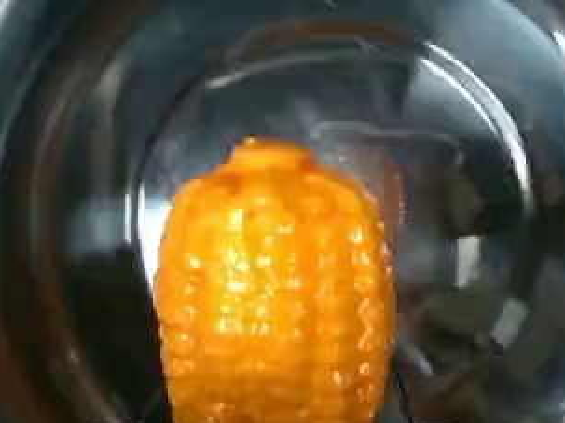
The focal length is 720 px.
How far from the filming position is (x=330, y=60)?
0.885 feet

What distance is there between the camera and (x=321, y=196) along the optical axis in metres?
0.140

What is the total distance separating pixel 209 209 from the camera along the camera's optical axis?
5.24 inches

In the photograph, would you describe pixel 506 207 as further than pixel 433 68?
No

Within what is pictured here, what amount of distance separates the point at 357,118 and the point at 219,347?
5.46 inches

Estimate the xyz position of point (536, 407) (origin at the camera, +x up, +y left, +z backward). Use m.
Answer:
(-0.070, -0.092, -0.262)

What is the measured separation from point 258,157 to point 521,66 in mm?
142

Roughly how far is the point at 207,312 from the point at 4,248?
125mm

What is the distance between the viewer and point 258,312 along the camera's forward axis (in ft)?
0.410

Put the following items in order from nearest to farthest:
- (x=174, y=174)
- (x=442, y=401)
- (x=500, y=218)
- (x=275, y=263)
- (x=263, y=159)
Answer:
(x=275, y=263) → (x=263, y=159) → (x=174, y=174) → (x=500, y=218) → (x=442, y=401)

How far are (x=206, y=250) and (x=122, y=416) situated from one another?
10.4cm

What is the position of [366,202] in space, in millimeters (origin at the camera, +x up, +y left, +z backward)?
(2, -17, -149)

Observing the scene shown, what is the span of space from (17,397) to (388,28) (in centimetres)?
18.0

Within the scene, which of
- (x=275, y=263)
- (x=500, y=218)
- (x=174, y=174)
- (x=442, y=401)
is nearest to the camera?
(x=275, y=263)

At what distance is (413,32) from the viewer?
270 mm

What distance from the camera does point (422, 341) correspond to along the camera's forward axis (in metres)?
0.246

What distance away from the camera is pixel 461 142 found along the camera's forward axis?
247 mm

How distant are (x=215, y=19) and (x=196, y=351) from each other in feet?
0.541

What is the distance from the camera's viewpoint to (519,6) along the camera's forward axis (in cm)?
25.3

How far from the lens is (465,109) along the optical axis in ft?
0.825

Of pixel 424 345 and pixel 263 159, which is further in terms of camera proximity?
pixel 424 345

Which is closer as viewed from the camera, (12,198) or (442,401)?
(12,198)

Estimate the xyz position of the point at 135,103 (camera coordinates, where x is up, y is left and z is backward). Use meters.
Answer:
(0.037, 0.050, -0.247)
